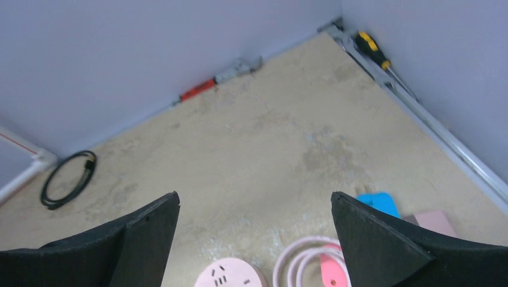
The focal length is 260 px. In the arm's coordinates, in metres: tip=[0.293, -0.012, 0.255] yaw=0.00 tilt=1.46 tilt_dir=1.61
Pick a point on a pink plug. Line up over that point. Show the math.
Pink plug: at (333, 275)
Going straight down, the gripper lands at: (320, 271)
Offset right in the image ≈ 0.015 m
Offset up in the image ≈ -0.005 m
Image right, in the arm's axes = (cos(yaw), sin(yaw)) = (cos(0.00), sin(0.00)) = (1.000, 0.000)
Image up, in the arm's axes = (-sin(yaw), cos(yaw)) = (0.000, 1.000)
Move = offset right × image right + offset up × image up = 0.015 × (1.000, 0.000) + (-0.005) × (0.000, 1.000) = (0.015, -0.005) m
Target = tip + move = (0.293, -0.012) + (0.015, -0.005) = (0.308, -0.017) m
Length of the move = √(0.015² + (-0.005)²) = 0.016 m
Already lined up (within 0.02 m)? 0.016 < 0.02, so yes
